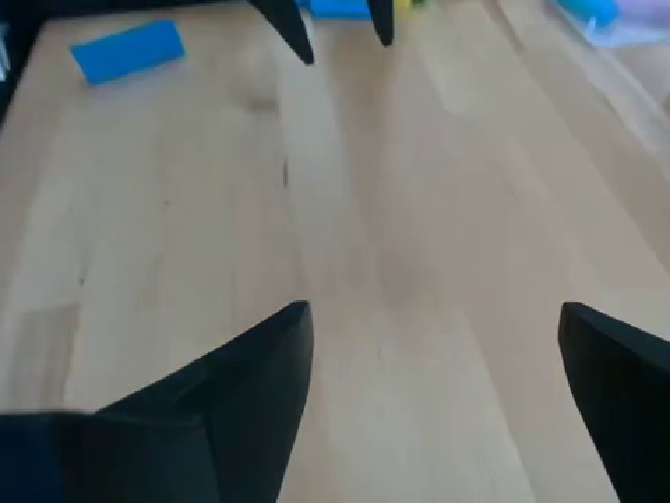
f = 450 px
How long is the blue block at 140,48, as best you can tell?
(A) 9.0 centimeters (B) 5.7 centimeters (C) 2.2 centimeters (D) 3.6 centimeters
(A) 9.0 centimeters
